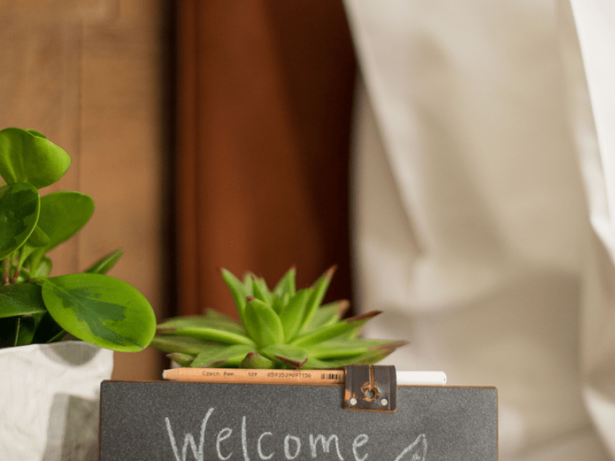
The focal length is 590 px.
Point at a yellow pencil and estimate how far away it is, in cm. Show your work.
Location: (291, 376)
Edge pixels: (162, 374), (446, 379)
Apparent size = sqrt((446 - 162)**2 + (379 - 374)**2) = 284 px
Real size ~ 16.7 cm
Depth = focal length * real size / apparent size = 590 * 16.7 / 284 = 34.7 cm
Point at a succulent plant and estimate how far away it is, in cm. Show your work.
Location: (273, 329)
Edge pixels: (157, 332), (404, 341)
Apparent size = sqrt((404 - 157)**2 + (341 - 332)**2) = 247 px
Real size ~ 17.1 cm
Depth = focal length * real size / apparent size = 590 * 17.1 / 247 = 40.8 cm
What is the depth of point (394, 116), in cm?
52.8
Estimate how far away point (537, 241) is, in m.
0.46
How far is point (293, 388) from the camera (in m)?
0.34
